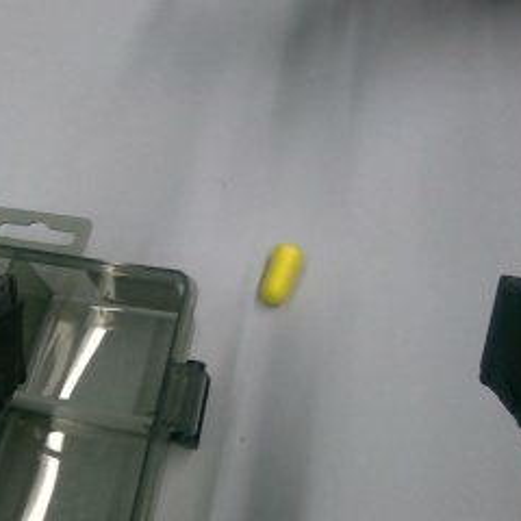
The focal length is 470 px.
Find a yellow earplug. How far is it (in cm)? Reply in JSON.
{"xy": [285, 261], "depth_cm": 19.5}
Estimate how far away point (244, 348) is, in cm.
19.1
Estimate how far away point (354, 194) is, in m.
0.221
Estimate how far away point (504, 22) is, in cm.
26.7
